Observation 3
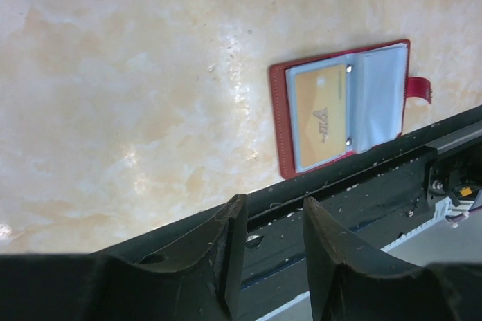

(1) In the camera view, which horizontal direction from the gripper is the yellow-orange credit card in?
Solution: right
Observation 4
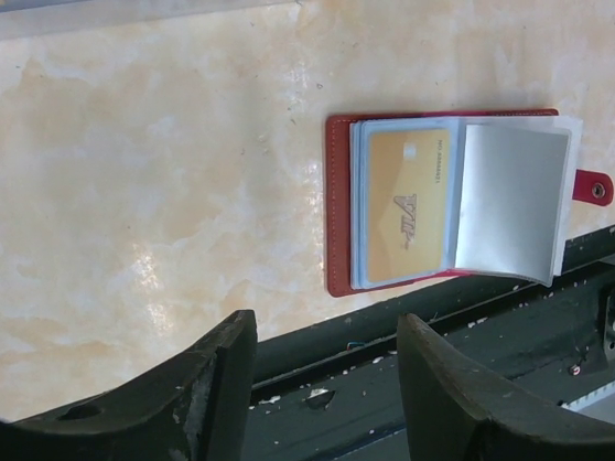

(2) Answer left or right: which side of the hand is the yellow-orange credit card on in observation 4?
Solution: right
